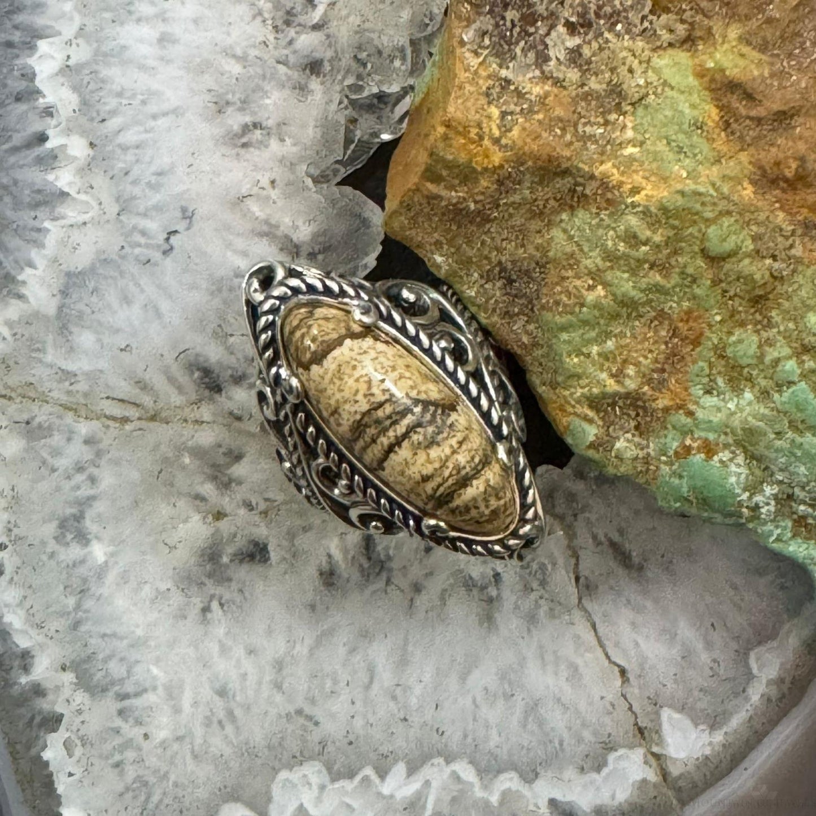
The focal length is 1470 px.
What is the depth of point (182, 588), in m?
0.114
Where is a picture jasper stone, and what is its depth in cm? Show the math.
Pixel: (401, 419)
Edges: (288, 310), (510, 529)
Apparent size = √((510 - 288)² + (529 - 310)²) = 312 px
True size ≈ 2.2 cm
Distance from the camera = focal length · true size / apparent size = 1470 · 2.2 / 312 = 10.4 cm
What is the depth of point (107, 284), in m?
0.112
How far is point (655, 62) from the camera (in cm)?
9.9
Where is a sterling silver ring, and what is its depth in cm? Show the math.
Pixel: (392, 408)
Edges: (251, 271), (532, 545)
Apparent size = √((532 - 251)² + (545 - 271)²) = 392 px
True size ≈ 2.8 cm
Distance from the camera = focal length · true size / apparent size = 1470 · 2.8 / 392 = 10.5 cm
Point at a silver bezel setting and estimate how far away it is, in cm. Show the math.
Pixel: (419, 337)
Edges: (253, 269), (532, 545)
Apparent size = √((532 - 253)² + (545 - 269)²) = 392 px
True size ≈ 2.8 cm
Distance from the camera = focal length · true size / apparent size = 1470 · 2.8 / 392 = 10.5 cm
